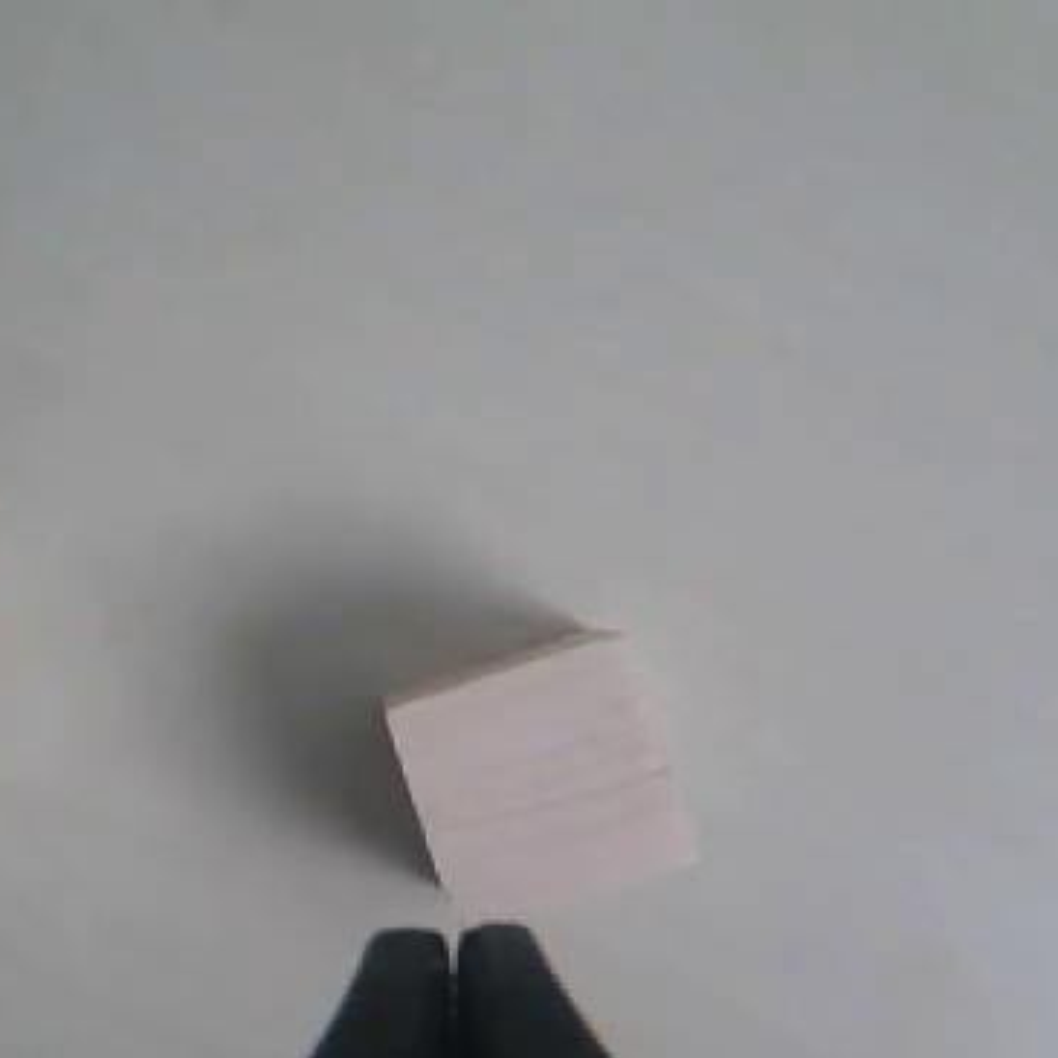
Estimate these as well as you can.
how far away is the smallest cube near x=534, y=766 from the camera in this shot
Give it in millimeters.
222 mm.
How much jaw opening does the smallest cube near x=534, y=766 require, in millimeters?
38 mm.
